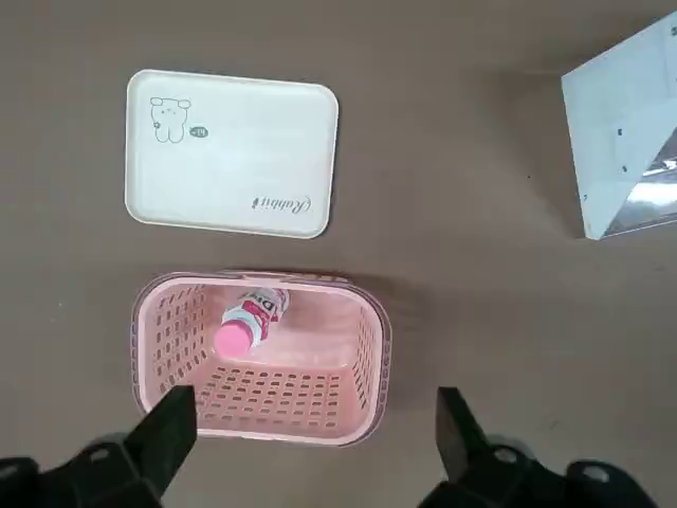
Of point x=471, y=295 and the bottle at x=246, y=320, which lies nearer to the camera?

The bottle at x=246, y=320 is nearer.

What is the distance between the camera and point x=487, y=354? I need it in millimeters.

Maybe 642 mm.

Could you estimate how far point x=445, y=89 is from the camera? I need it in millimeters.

Roughly 586 mm from the viewpoint.

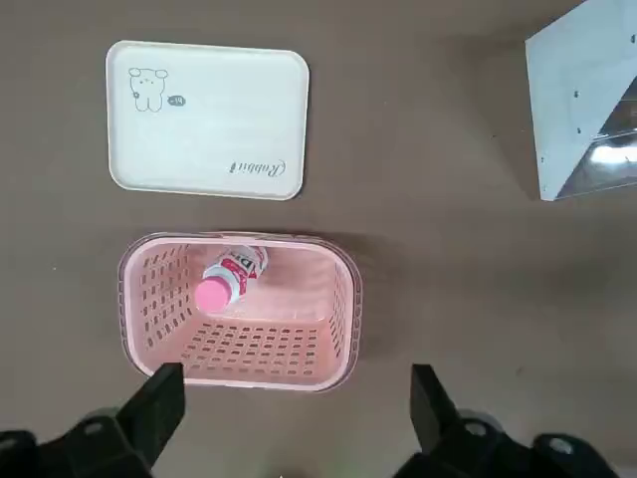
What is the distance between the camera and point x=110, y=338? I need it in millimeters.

Maybe 674 mm.

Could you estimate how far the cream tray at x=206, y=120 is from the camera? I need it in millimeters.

Roughly 596 mm from the viewpoint.

